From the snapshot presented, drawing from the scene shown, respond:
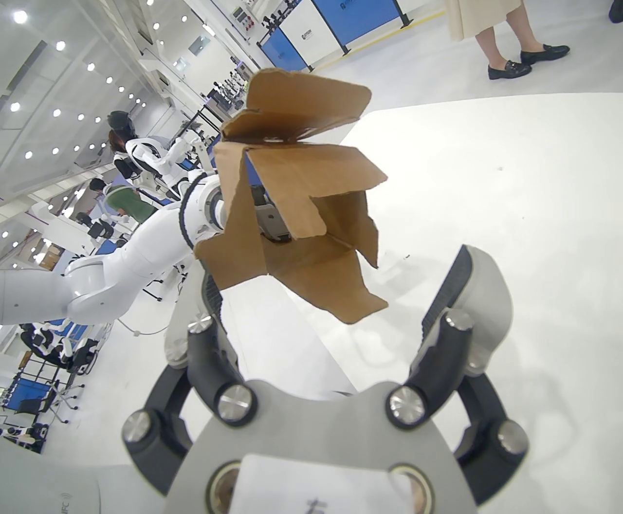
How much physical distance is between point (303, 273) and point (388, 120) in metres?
0.641

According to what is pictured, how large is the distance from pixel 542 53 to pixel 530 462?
6.515 ft

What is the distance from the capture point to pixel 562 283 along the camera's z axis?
0.826ft

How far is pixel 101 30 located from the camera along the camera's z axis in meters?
3.697

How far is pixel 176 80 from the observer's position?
4962 mm

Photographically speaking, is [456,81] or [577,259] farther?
[456,81]

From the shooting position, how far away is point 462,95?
151.3cm

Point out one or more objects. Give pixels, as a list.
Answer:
- carton [302, 204]

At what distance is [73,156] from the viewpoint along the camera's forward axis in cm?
468.1

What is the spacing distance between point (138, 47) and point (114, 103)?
1.310 metres

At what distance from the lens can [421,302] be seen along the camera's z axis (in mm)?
340

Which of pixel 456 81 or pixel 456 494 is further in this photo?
pixel 456 81

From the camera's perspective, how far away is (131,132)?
1.983m

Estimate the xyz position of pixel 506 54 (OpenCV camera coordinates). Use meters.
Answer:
(1.240, -1.262, 1.449)

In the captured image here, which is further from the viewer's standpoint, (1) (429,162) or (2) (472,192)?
(1) (429,162)

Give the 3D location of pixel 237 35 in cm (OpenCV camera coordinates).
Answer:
(-154.0, -401.3, 426.2)

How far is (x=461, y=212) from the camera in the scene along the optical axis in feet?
1.235

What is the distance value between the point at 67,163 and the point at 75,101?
1.352 m
